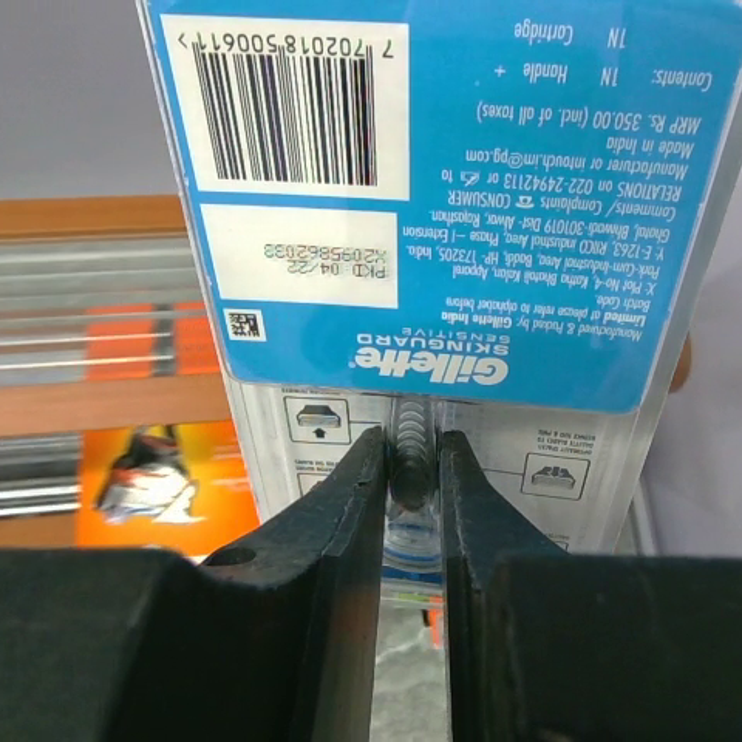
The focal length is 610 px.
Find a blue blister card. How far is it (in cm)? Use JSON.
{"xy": [445, 194], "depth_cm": 10.1}
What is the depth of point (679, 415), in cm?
53.8
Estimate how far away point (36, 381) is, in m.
0.24
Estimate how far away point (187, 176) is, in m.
0.10
